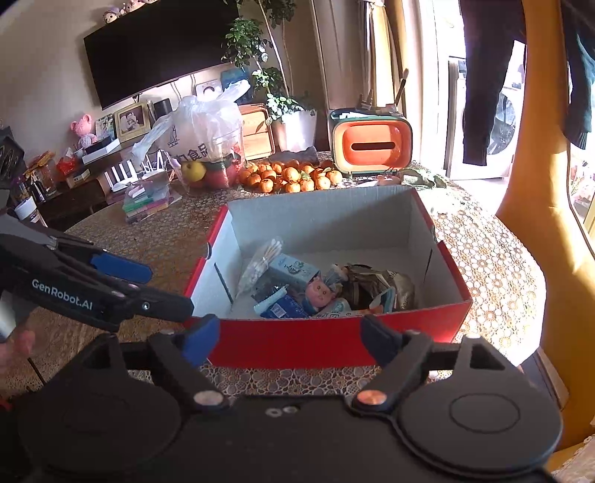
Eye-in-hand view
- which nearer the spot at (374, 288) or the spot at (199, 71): the spot at (374, 288)
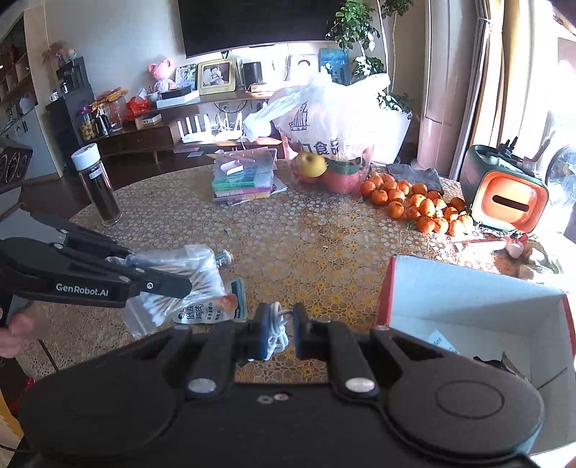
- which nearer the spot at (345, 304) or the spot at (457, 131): the spot at (345, 304)
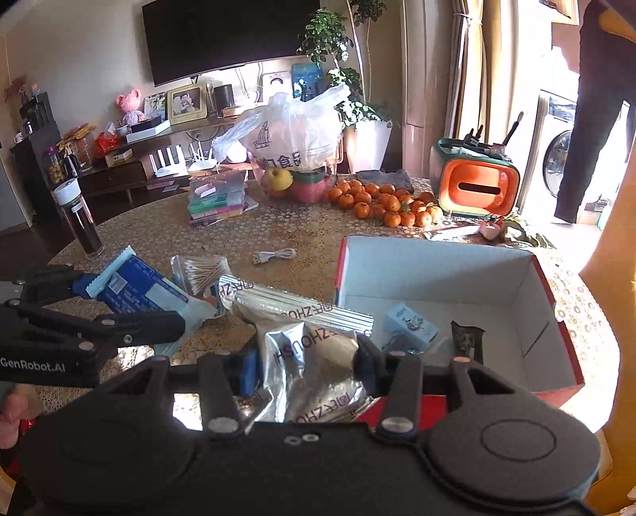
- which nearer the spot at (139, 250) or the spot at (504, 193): the spot at (504, 193)
